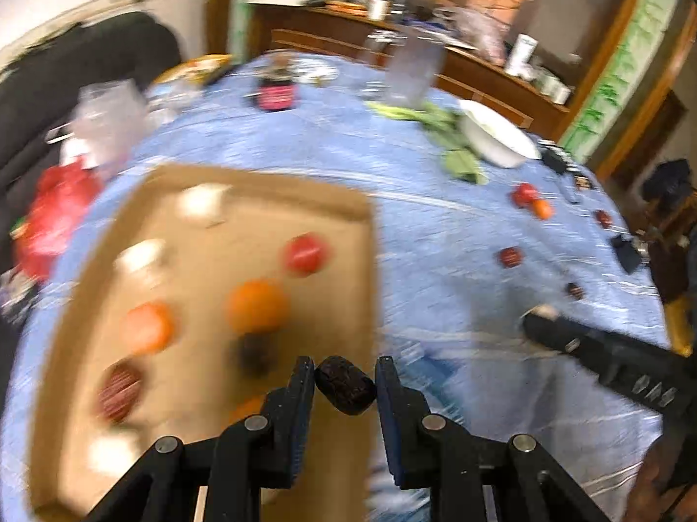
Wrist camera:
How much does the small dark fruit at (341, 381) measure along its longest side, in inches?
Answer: It measures roughly 1.0 in.
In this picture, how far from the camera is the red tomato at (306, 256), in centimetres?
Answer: It's roughly 21.1 cm from the lens.
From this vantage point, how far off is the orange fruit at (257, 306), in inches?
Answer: About 6.9 in from the camera.
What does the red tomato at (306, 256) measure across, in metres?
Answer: I'd estimate 0.032 m.
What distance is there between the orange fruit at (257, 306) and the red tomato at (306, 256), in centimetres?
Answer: Looks like 5.5 cm.
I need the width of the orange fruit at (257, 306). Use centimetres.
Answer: It measures about 3.9 cm.
